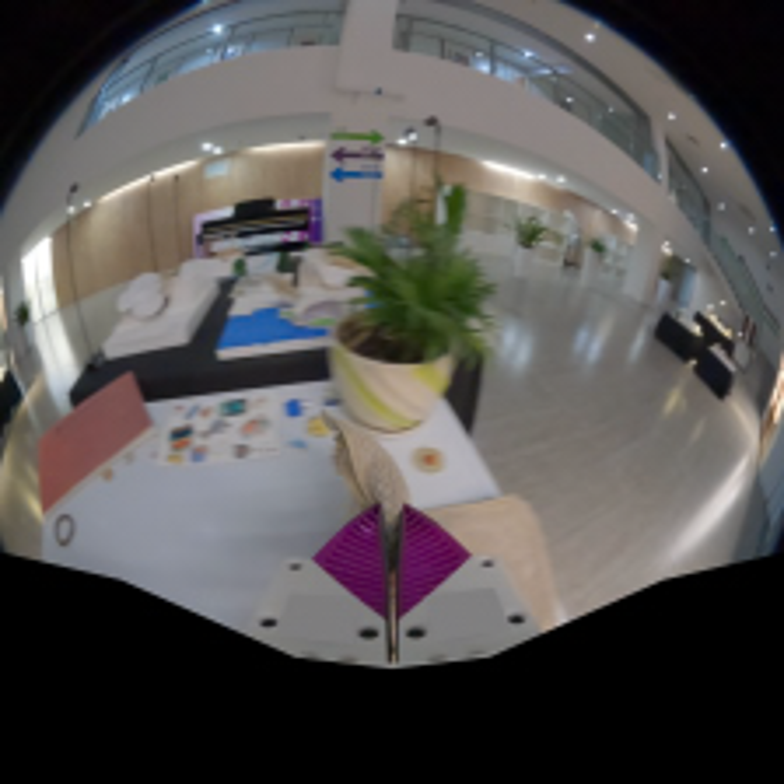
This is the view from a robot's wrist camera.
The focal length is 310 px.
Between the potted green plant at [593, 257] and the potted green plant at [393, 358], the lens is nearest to the potted green plant at [393, 358].
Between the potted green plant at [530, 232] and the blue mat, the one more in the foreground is the blue mat.
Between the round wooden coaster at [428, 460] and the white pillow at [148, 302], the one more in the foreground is the round wooden coaster.
